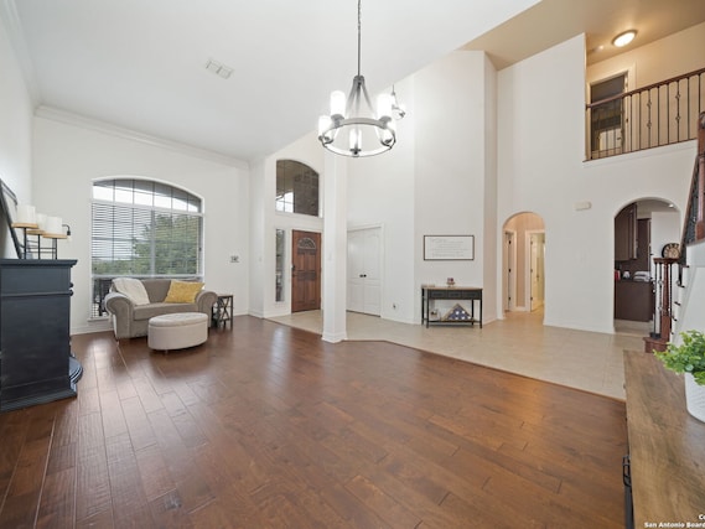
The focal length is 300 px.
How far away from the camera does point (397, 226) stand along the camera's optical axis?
19.9ft

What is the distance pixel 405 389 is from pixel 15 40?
16.2 feet

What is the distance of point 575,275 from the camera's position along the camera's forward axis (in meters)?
5.25

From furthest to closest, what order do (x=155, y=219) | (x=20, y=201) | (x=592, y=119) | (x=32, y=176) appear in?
(x=592, y=119), (x=155, y=219), (x=32, y=176), (x=20, y=201)

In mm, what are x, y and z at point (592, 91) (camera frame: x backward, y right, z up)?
(-6509, 5319, 3836)

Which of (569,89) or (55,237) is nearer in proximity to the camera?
(55,237)

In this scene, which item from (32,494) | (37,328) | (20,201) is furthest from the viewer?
(20,201)

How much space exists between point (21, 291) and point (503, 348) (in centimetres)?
494

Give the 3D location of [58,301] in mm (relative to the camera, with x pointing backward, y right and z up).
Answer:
(-2439, -2400, -304)

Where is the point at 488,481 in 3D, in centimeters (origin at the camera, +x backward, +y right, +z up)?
(-153, 71, -112)

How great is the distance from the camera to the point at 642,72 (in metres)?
5.70

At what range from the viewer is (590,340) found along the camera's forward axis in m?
4.40

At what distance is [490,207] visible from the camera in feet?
19.3

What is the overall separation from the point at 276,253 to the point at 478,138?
15.3 feet

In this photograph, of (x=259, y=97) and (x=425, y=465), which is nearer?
(x=425, y=465)

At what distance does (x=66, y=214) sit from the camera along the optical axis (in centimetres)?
448

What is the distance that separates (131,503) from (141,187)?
5.30 metres

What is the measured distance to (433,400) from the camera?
2.43 m

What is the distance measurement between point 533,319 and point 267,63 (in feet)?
21.2

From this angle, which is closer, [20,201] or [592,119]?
[20,201]

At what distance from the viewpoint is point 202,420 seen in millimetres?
2101

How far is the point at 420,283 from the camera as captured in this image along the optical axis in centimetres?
578

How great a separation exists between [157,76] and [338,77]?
6.95 feet
